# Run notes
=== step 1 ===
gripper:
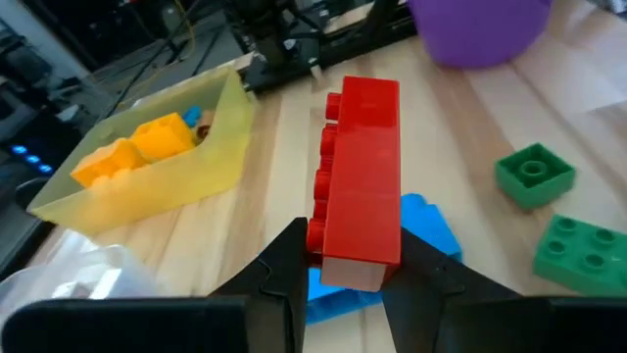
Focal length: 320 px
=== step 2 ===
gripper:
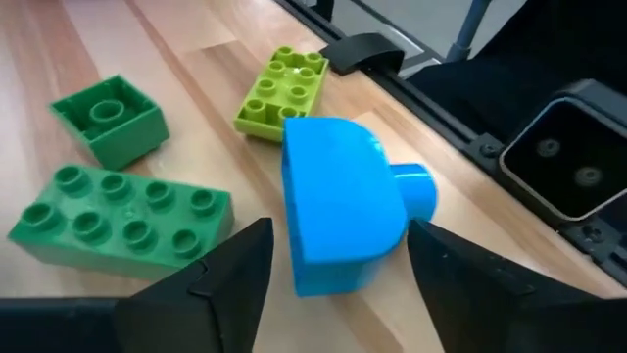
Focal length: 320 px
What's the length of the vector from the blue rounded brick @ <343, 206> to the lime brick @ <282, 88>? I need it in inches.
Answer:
3.3
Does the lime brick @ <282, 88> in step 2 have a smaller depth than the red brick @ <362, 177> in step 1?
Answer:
Nope
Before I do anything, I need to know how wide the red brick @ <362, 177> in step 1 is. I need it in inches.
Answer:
0.9
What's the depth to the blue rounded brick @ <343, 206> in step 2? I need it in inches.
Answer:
4.1
